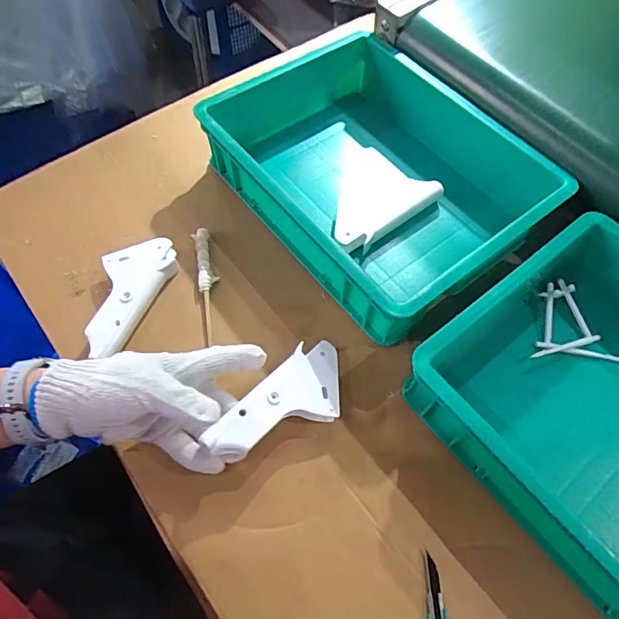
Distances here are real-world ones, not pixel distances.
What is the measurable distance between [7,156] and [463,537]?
1447 mm

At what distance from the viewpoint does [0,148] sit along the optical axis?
123.4 centimetres

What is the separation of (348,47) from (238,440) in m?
0.49

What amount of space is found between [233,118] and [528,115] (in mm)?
331

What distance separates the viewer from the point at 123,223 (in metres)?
0.51

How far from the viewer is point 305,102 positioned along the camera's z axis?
0.58 m

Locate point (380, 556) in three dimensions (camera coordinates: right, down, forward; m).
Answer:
(0.057, 0.200, 0.369)

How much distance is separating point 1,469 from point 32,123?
0.90 metres

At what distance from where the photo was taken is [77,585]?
373 millimetres

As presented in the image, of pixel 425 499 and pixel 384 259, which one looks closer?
pixel 425 499

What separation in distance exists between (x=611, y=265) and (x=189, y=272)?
0.44m

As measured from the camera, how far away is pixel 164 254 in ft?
1.61

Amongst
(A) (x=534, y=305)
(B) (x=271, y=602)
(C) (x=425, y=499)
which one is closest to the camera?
(B) (x=271, y=602)

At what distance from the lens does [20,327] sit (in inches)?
26.01

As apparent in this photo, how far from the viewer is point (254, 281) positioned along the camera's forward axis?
490 millimetres

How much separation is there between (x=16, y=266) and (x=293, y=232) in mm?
301

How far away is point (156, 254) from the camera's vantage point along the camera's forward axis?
486 millimetres

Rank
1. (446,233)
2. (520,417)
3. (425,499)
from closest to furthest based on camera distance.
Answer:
(425,499) → (520,417) → (446,233)

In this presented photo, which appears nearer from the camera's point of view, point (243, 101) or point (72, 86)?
point (243, 101)

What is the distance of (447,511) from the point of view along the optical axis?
0.39 m

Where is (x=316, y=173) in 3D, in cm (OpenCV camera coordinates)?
(0.9, -16.7, 56.1)

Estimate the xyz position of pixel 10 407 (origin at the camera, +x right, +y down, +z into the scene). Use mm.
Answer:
(-210, 69, 320)

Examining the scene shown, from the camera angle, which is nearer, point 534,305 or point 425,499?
point 425,499
